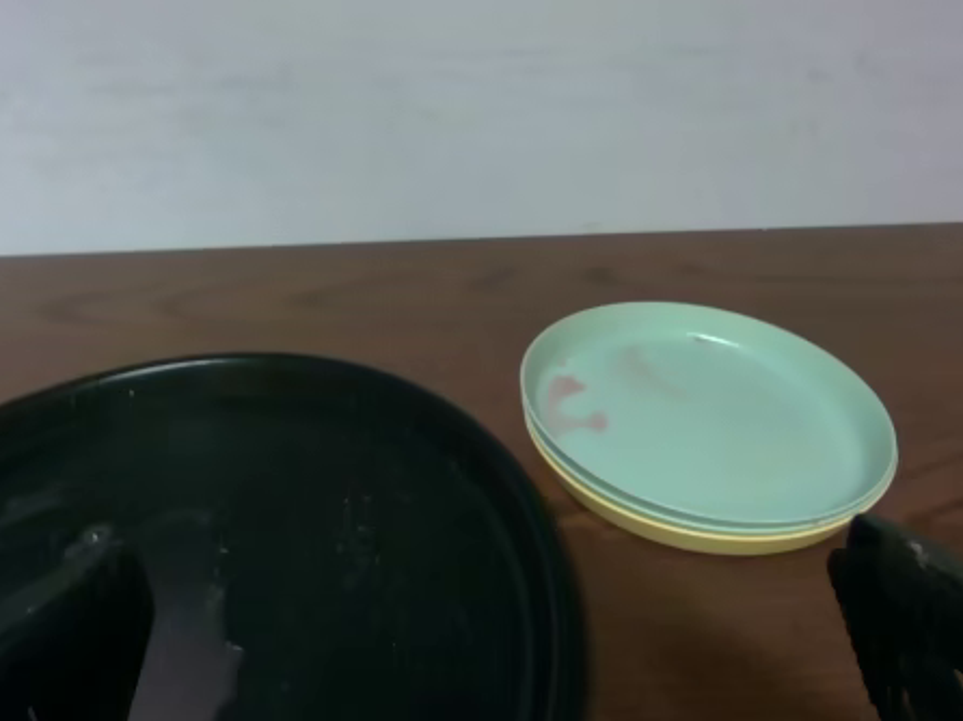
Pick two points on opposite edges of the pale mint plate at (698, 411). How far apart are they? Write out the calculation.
Physical size ≈ 18.2 cm
Edge pixels: (520, 372), (895, 466)
Apparent size = √((895 − 520)² + (466 − 372)²) = 387 px
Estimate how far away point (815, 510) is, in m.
0.316
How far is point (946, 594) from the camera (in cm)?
7.0
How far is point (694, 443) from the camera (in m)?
0.362
